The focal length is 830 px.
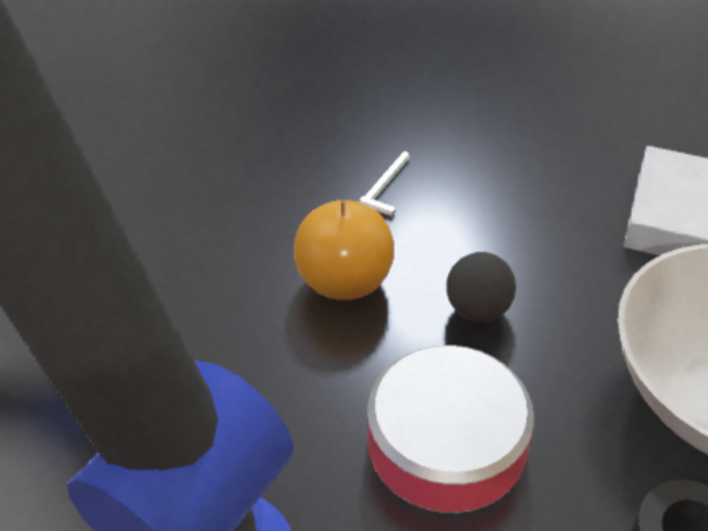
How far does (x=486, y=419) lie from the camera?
16.36 inches

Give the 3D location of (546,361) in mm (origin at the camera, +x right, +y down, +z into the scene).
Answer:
(114, 57, 486)

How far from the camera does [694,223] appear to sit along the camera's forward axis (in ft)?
1.754

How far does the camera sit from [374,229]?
0.494 meters

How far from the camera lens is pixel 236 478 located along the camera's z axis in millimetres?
301

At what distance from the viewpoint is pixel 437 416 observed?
0.418m

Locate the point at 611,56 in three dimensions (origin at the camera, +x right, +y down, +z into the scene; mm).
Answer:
(233, -190, 734)

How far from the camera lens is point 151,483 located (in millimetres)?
286

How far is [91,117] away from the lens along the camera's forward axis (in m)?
0.673

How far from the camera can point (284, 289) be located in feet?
1.746

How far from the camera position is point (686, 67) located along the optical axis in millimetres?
719
